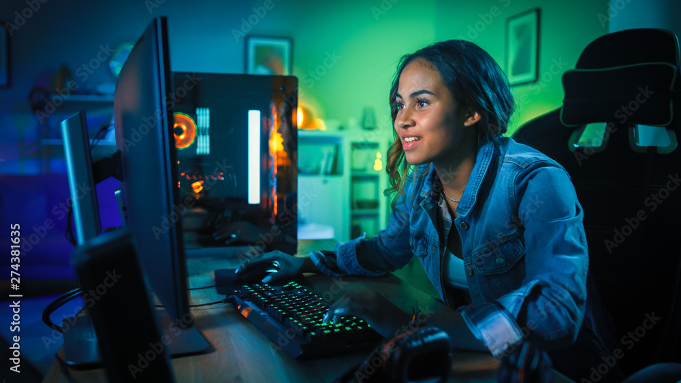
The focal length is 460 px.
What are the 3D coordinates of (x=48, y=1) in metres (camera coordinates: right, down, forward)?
(-2.26, -1.48, 3.58)

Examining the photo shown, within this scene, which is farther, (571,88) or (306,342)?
(571,88)

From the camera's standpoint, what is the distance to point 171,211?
536mm

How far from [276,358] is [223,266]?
2.13 feet

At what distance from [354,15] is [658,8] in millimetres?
2647

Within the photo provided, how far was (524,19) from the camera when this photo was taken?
126 inches

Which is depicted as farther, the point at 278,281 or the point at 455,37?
the point at 455,37

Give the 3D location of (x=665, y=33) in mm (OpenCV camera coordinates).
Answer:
(732, -356, 1042)

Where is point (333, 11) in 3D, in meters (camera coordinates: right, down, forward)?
(-0.06, -1.60, 4.12)

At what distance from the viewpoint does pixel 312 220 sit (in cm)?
388

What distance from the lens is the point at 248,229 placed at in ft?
4.57

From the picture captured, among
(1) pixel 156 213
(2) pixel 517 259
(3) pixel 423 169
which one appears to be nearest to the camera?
(1) pixel 156 213

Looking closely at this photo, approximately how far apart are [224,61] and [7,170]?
188 cm

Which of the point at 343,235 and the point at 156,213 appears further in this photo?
the point at 343,235

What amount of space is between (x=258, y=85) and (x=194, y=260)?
21.4 inches

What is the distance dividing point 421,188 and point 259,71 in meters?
3.04

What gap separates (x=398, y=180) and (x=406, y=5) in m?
3.44

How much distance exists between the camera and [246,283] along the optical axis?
3.47ft

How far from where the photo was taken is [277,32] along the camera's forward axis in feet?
13.1

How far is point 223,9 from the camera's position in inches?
153

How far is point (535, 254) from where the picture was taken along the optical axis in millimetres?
833

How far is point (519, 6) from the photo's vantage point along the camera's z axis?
10.8 feet

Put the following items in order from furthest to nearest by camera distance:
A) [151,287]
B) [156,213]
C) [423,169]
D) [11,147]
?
[11,147] > [423,169] > [151,287] > [156,213]
